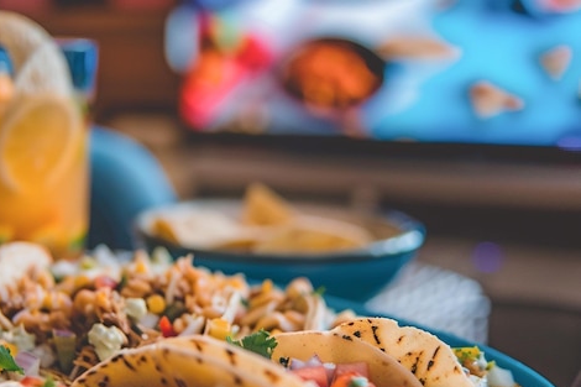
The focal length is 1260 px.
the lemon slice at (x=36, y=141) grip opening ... 5.4 centimetres
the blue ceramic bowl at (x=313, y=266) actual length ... 13.8 centimetres
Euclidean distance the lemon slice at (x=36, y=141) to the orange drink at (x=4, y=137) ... 2.0 centimetres
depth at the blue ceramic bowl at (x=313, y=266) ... 62.9 centimetres
